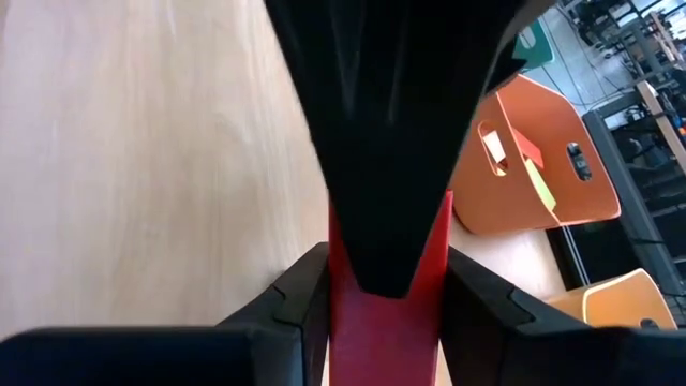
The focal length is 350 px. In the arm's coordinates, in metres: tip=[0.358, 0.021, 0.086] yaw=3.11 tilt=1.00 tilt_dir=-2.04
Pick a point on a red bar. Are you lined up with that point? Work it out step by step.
Red bar: at (384, 328)
Spot straight below the gripper: (262, 306)
Offset right in the image ≈ -0.008 m (as if seen from straight overhead; perspective puts the point's pixel right of the landing spot)
Offset up in the image ≈ -0.024 m
Image right, in the arm's axes = (cos(yaw), sin(yaw)) = (cos(3.11), sin(3.11)) = (-1.000, 0.032)
Image up, in the arm's axes = (-sin(yaw), cos(yaw)) = (-0.032, -1.000)
Move = offset right · image right + offset up · image up = -0.008 · (-1.000, 0.032) + (-0.024) · (-0.032, -1.000) = (0.009, 0.024) m
Goal = tip + move = (0.358, 0.021) + (0.009, 0.024) = (0.367, 0.045) m
Distance to move = √(0.009² + 0.024²) = 0.026 m
Lined up (within 0.02 m)? 0.026 ≥ 0.02, so no
